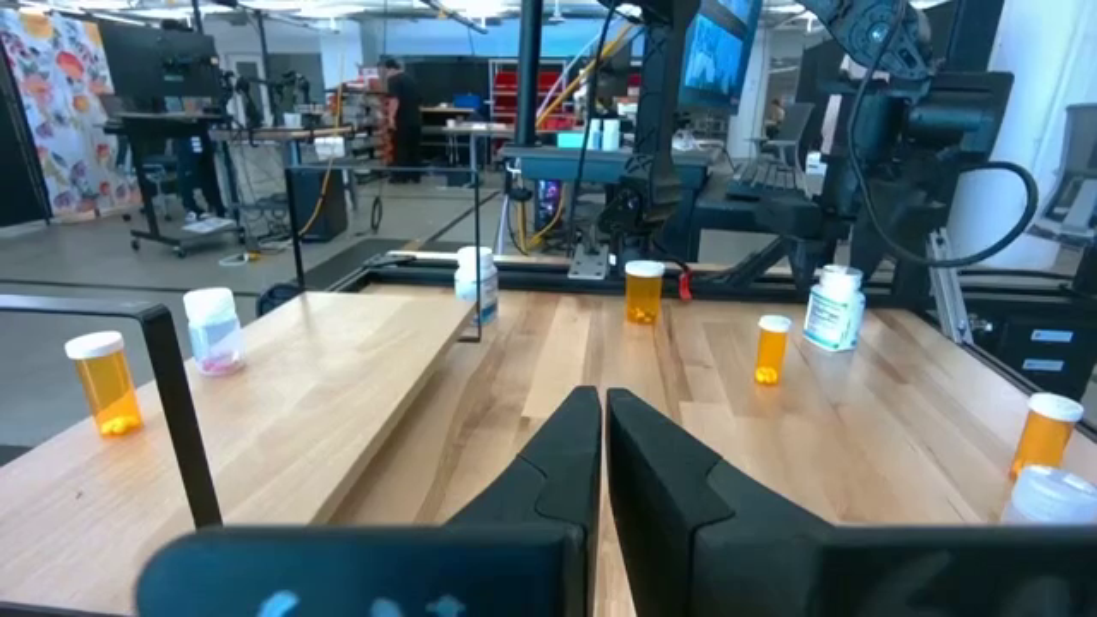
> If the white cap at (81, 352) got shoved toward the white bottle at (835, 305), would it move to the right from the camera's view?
yes
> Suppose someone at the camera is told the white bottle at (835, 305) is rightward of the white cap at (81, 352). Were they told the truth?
yes
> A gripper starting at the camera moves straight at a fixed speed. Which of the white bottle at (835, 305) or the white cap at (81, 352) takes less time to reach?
the white cap
